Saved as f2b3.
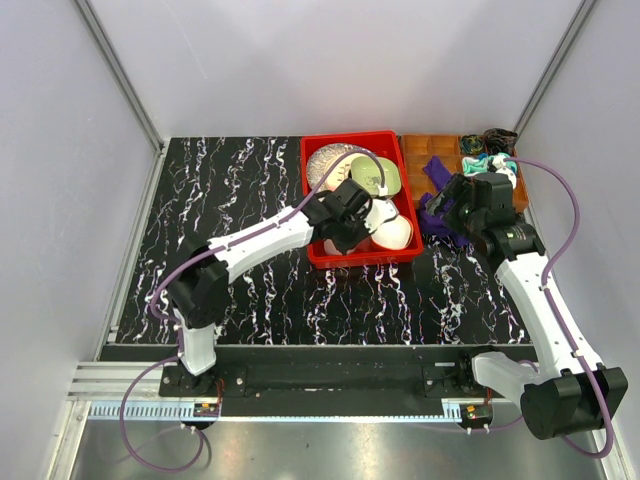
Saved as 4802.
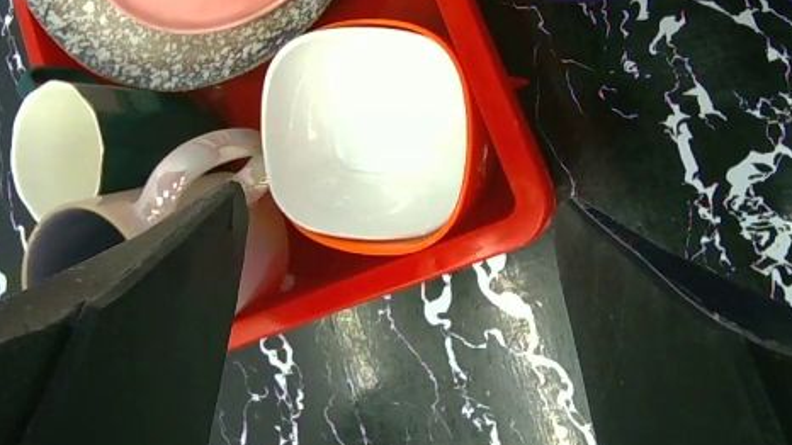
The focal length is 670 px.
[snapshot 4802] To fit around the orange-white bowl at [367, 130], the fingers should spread 10.2 centimeters.
